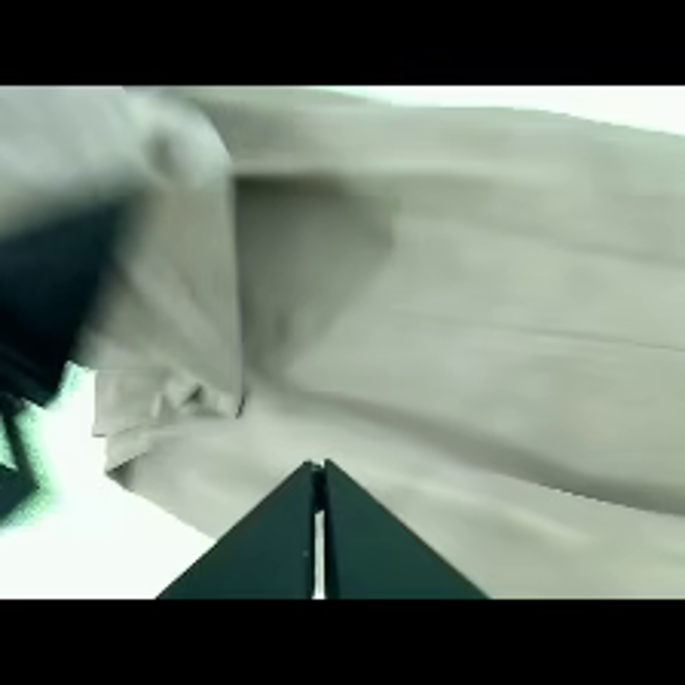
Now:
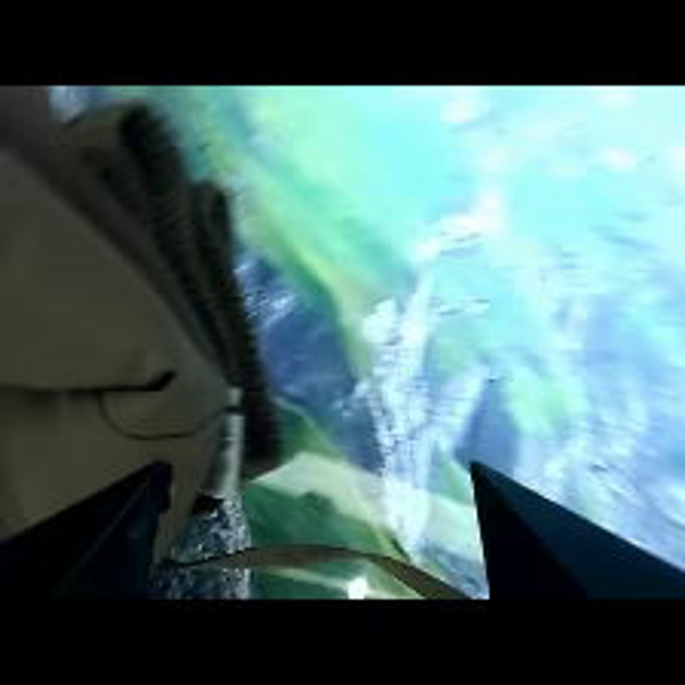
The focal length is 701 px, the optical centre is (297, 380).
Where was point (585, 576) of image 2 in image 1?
on the gripper
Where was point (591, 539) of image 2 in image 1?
on the gripper
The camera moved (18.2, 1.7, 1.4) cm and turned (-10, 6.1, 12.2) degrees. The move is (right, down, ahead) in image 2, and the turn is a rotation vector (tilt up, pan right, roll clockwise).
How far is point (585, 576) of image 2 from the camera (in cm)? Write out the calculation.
In image 1: it moves with the camera, so can't triangulate
Depth by eye ≈ 11.5 cm
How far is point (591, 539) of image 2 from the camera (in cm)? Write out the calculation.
In image 1: it moves with the camera, so can't triangulate
Depth by eye ≈ 13.1 cm
